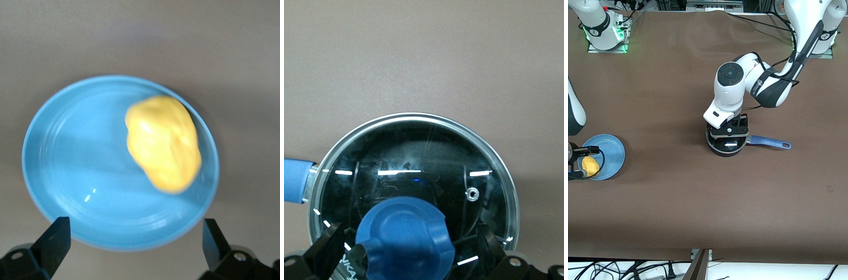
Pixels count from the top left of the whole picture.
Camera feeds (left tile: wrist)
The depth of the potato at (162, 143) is 0.182 meters.
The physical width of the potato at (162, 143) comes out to 0.060 meters.
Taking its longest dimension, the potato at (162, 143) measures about 0.091 meters.
